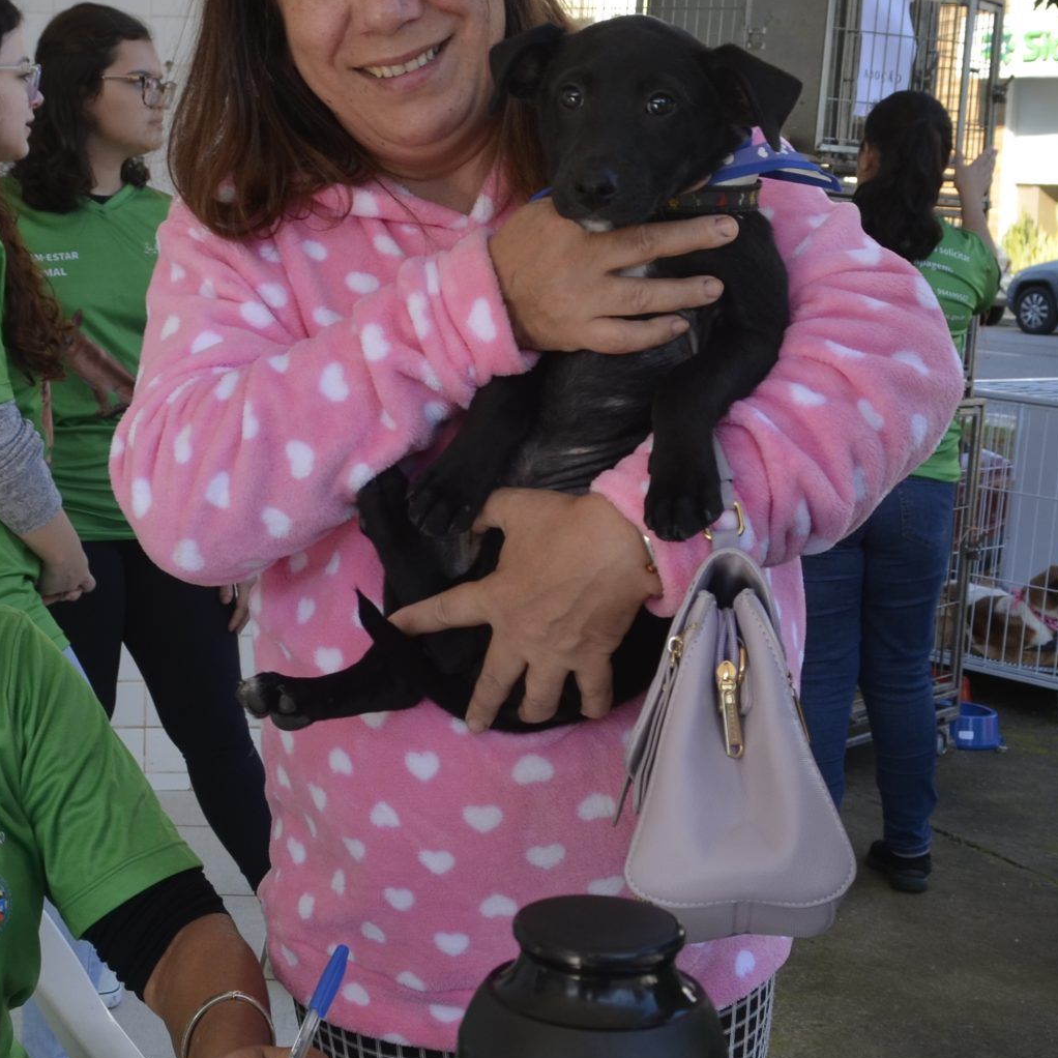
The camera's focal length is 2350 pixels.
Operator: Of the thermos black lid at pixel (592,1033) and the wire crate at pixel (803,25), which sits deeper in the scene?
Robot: The wire crate.
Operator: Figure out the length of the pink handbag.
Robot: Roughly 0.25 metres.
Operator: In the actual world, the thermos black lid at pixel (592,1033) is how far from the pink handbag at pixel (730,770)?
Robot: Roughly 0.30 metres.
